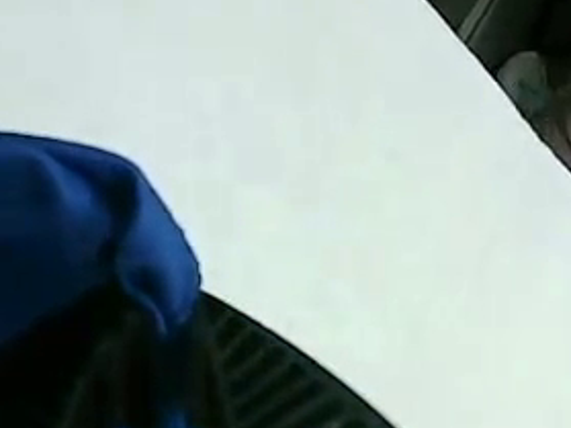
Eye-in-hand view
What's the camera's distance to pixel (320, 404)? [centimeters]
About 11.1cm.

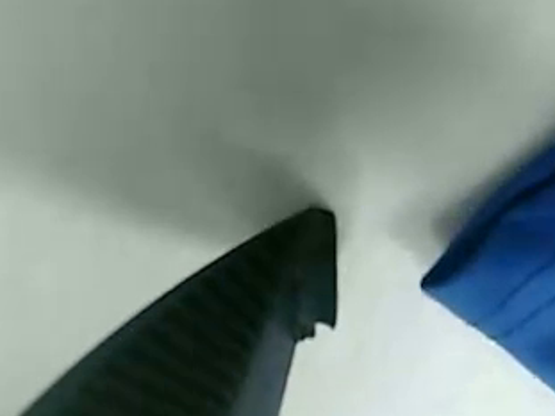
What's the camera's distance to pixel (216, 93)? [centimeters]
About 12.8cm.

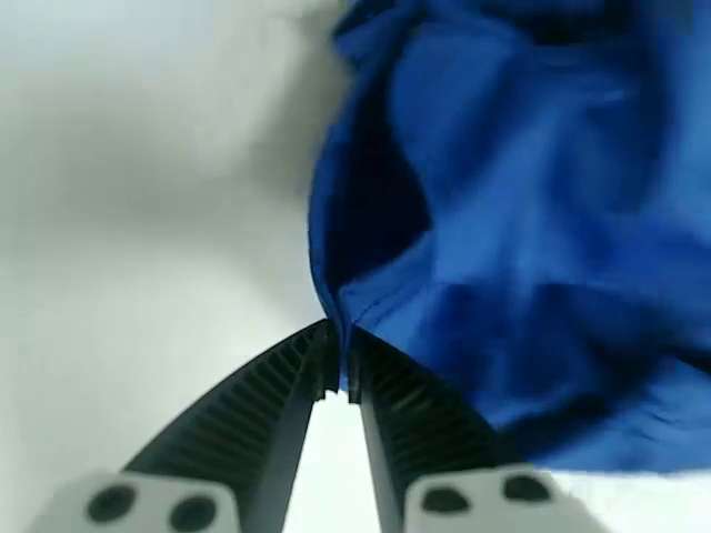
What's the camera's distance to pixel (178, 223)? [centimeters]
About 15.0cm.

